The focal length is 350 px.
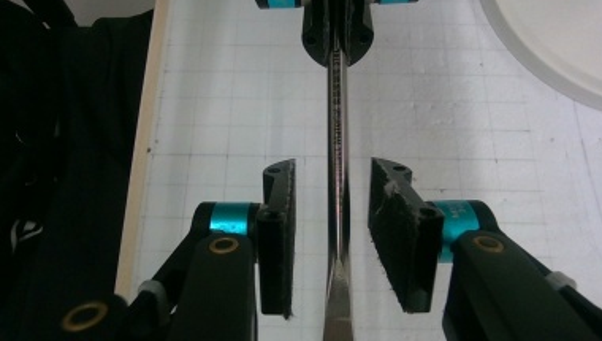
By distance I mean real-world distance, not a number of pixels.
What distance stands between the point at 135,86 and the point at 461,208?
0.37 meters

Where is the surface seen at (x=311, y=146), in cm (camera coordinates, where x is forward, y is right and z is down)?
(21.5, 0.6, -1.5)

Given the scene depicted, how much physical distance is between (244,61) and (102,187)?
20.2 centimetres

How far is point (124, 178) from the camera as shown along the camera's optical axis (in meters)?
0.34

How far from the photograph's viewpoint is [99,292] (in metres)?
0.29

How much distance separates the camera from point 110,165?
0.34m

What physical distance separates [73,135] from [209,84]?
7.84 inches

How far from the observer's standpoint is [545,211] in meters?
0.20

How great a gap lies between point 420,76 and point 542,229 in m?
0.12

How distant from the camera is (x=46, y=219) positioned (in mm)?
311

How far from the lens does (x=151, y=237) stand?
20.2 centimetres

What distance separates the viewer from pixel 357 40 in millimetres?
105

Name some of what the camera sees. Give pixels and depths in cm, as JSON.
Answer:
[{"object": "wooden-handled utensil", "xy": [338, 176], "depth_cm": 9.2}]

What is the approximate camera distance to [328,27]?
11.5 cm

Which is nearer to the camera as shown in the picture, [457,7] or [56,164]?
[457,7]

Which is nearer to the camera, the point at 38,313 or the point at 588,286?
the point at 588,286

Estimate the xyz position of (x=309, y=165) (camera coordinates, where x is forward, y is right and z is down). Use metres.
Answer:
(0.212, 0.005, -0.003)

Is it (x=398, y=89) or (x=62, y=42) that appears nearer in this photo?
(x=398, y=89)
